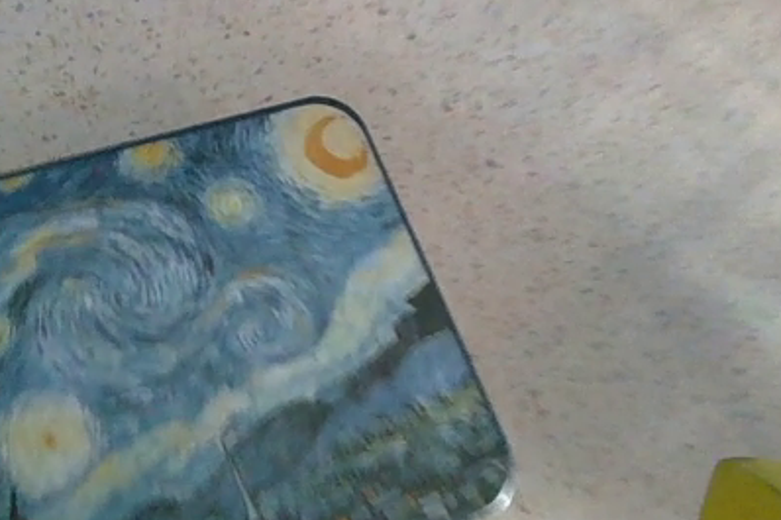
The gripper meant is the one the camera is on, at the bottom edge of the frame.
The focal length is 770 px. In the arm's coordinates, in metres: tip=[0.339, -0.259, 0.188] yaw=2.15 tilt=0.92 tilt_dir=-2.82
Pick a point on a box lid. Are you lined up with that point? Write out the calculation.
Box lid: at (144, 354)
Where the gripper would land if it went straight down: (195, 514)
Offset right in the picture ≈ -0.016 m
Offset up in the picture ≈ 0.038 m
Picture right, in the arm's axes = (cos(yaw), sin(yaw)) = (cos(2.15), sin(2.15)) = (-0.547, 0.837)
Picture up, in the arm's axes = (-sin(yaw), cos(yaw)) = (-0.837, -0.547)
Move = offset right × picture right + offset up × picture up = -0.016 × (-0.547, 0.837) + 0.038 × (-0.837, -0.547) = (-0.023, -0.034) m
Goal = tip + move = (0.339, -0.259) + (-0.023, -0.034) = (0.316, -0.293) m
Distance to move = √((-0.023)² + (-0.034)²) = 0.041 m
Lined up (within 0.02 m)? 0.041 ≥ 0.02, so no
